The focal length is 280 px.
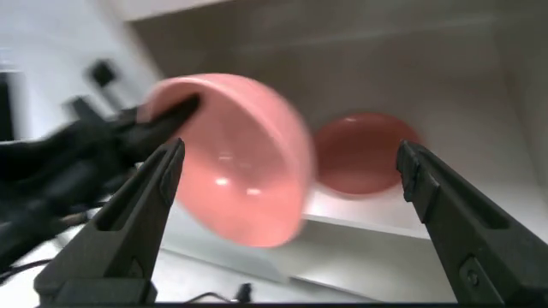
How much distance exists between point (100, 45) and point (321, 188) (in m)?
0.304

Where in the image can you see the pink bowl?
[247, 167]

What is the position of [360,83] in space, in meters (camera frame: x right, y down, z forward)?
(0.164, -0.138, 0.535)

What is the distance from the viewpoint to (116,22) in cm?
23.1

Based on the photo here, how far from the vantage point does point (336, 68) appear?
22.94 inches

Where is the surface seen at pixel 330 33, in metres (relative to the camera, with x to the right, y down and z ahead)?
(0.137, -0.293, 0.672)

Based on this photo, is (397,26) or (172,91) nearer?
(172,91)

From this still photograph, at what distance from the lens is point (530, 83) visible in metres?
0.357

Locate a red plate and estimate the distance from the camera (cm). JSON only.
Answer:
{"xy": [364, 154], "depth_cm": 40.3}

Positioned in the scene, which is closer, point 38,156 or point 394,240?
point 38,156

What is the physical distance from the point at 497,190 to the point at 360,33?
17.53 inches

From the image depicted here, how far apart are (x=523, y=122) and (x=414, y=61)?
0.719 feet

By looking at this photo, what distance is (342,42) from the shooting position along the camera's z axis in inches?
24.96

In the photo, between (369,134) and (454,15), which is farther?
(454,15)

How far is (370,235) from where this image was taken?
61.7cm

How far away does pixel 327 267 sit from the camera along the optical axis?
60.7cm

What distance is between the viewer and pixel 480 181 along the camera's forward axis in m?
0.340

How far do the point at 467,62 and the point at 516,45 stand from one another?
80 millimetres

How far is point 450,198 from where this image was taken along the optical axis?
8.7cm
